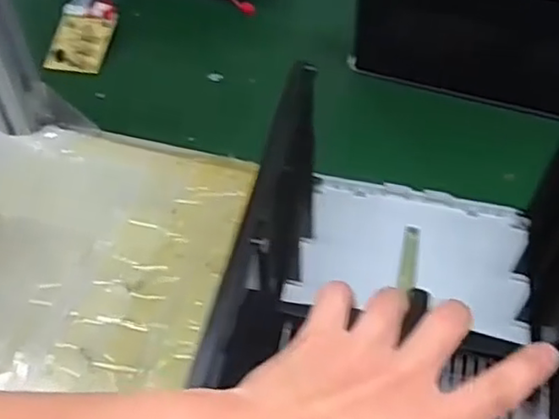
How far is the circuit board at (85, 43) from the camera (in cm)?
72.2
